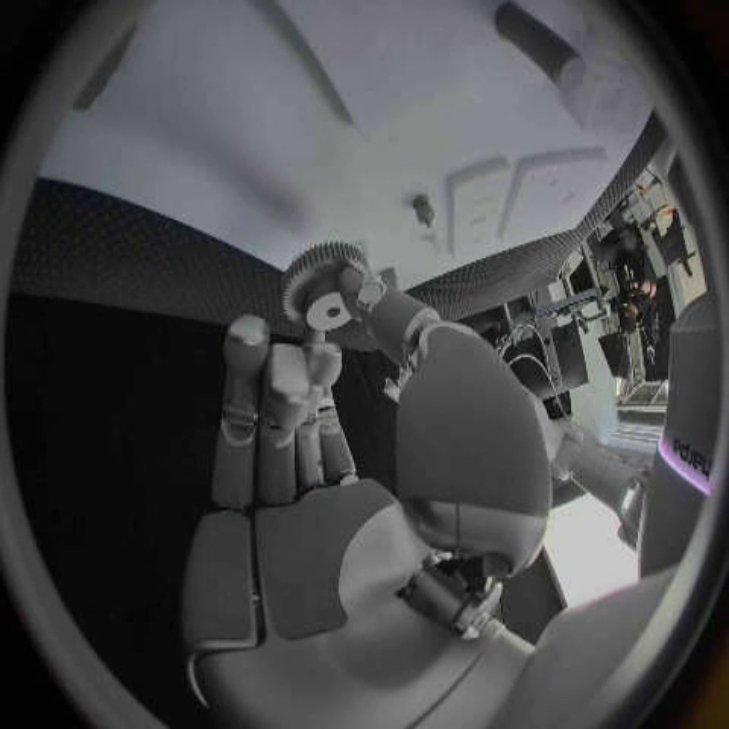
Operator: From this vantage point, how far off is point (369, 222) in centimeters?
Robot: ~15.7 cm.
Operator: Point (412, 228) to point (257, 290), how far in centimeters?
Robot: ~17.3 cm.
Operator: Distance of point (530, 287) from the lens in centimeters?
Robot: ~44.0 cm.
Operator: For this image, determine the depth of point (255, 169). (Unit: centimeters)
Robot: ~8.8 cm.
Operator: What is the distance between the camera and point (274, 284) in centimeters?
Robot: ~20.8 cm.
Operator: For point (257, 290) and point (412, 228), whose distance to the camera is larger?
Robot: Point (257, 290).
